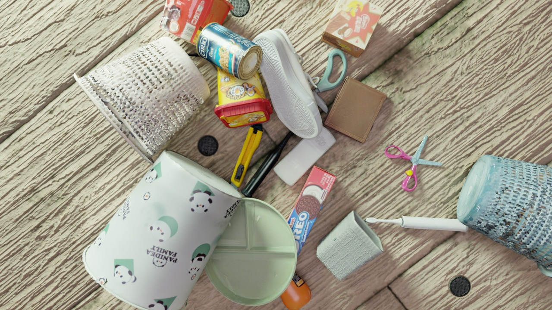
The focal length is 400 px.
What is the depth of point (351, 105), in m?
0.854
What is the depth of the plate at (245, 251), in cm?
85.3
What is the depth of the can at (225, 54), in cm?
77.3
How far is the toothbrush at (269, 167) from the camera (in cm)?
88.0
